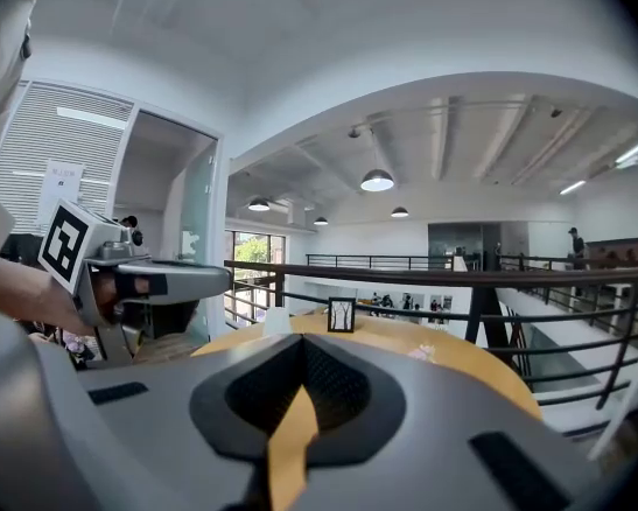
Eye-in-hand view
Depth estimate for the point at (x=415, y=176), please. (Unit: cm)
It's roughly 476.1 centimetres from the lens.
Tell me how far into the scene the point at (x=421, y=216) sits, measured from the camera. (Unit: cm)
Around 509.5 centimetres.
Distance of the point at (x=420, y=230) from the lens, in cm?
It's about 519.9 centimetres away.
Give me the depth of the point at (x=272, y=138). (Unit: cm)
I'd say 130.1 centimetres.
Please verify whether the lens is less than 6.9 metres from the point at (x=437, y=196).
Yes.
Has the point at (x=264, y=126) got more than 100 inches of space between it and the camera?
No.
